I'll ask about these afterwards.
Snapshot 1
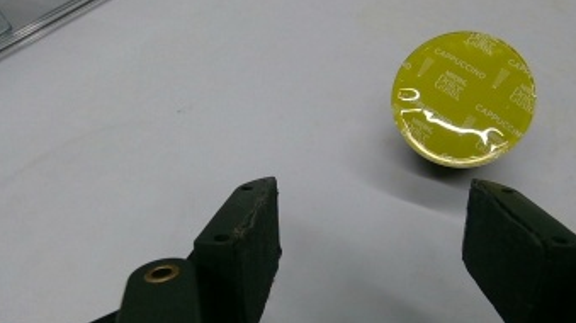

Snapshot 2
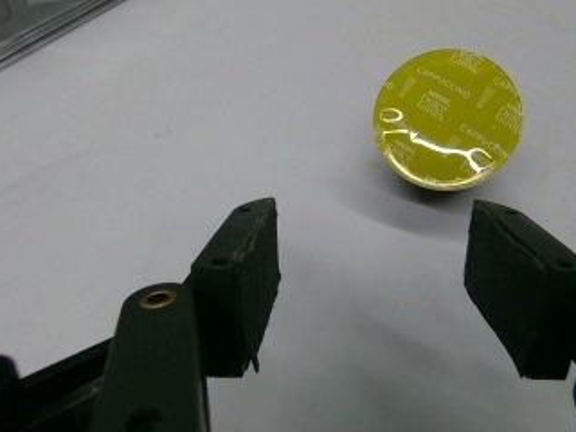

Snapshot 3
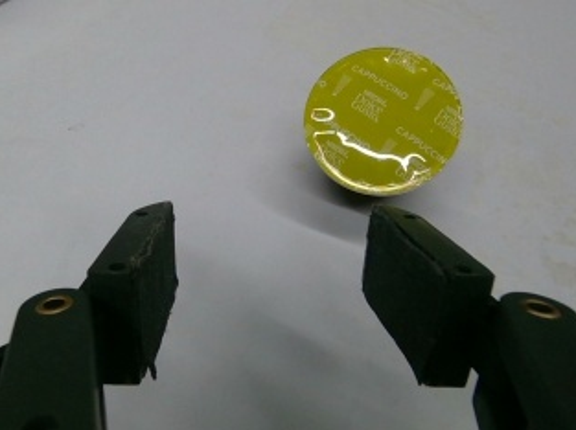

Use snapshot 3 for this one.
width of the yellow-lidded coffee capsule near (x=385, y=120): 0.053 m.
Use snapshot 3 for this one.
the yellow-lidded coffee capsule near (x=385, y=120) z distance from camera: 0.137 m.
